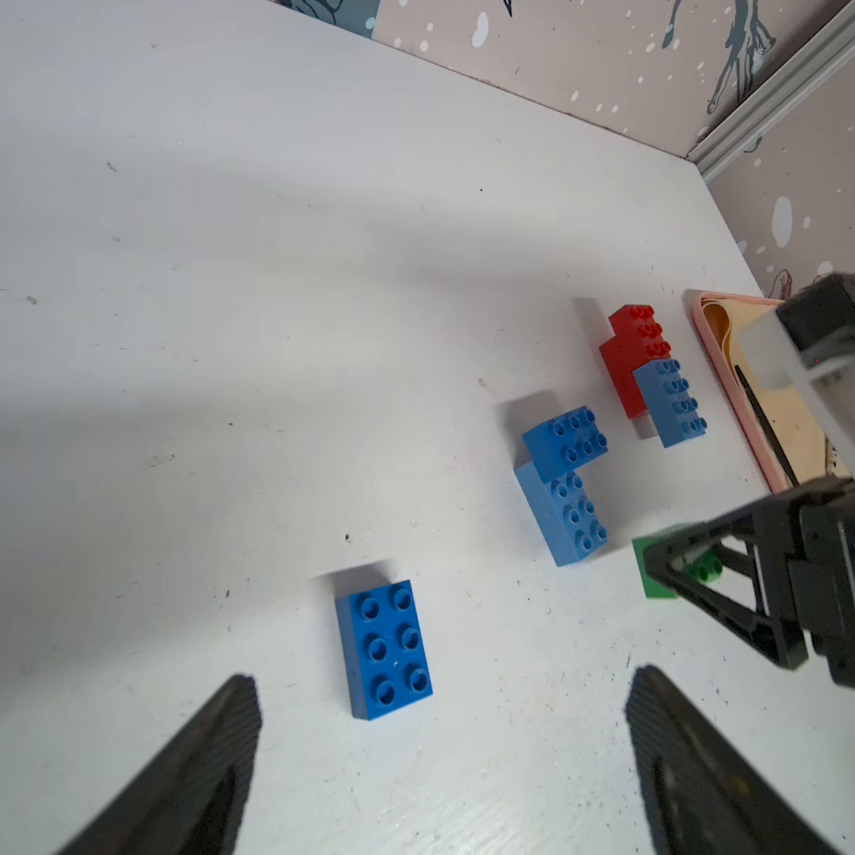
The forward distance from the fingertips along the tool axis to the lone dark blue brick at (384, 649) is eight centimetres.
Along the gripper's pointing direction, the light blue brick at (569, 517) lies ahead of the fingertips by seventeen centimetres.
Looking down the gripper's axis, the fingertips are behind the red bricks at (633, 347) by thirty-one centimetres.
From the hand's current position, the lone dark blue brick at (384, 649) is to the left.
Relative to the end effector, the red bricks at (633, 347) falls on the right.
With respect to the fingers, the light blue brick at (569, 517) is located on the right.
